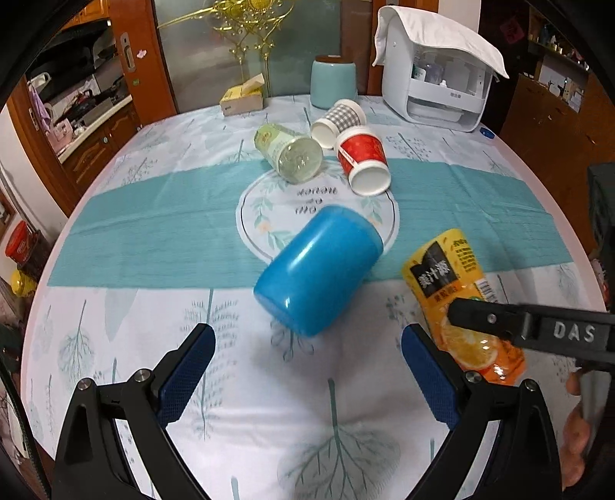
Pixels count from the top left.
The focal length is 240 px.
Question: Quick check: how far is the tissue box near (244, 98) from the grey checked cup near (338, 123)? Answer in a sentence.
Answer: The direct distance between the tissue box near (244, 98) and the grey checked cup near (338, 123) works out to 28.6 centimeters.

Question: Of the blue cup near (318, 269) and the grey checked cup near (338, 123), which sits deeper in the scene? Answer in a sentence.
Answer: Comparing the blue cup near (318, 269) with the grey checked cup near (338, 123), the object at greater depth is the grey checked cup.

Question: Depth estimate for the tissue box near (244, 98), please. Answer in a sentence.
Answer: In camera coordinates, the tissue box near (244, 98) has a depth of 44.9 centimeters.

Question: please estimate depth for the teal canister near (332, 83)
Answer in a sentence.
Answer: The range from the camera to the teal canister near (332, 83) is 40.8 centimeters.

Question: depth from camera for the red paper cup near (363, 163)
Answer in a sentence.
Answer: Seen from the camera, the red paper cup near (363, 163) lies at a depth of 25.5 centimeters.

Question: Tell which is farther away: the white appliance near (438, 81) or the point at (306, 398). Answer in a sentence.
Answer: Seen from the camera, of the white appliance near (438, 81) and the point at (306, 398) the further one is the white appliance near (438, 81).

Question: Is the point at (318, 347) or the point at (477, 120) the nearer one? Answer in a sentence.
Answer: Looking at the point at (318, 347) and the point at (477, 120), the camera sits closer to the point at (318, 347).

